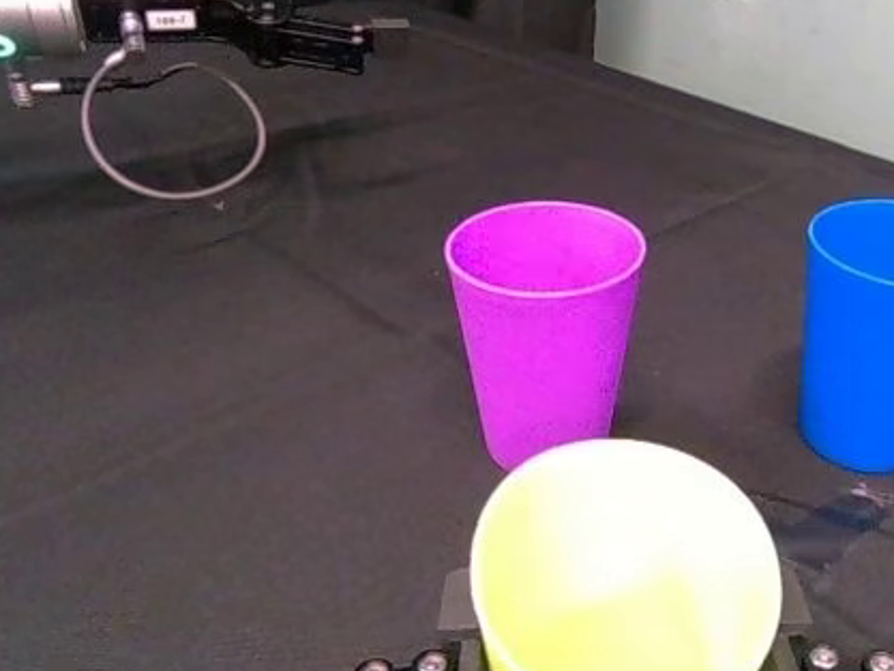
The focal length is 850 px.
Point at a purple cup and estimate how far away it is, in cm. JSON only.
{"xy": [545, 273], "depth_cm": 30.6}
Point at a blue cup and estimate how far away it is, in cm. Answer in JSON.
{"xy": [869, 401], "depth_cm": 28.0}
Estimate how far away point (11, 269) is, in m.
0.418
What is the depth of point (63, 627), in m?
0.245
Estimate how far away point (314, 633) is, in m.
0.244
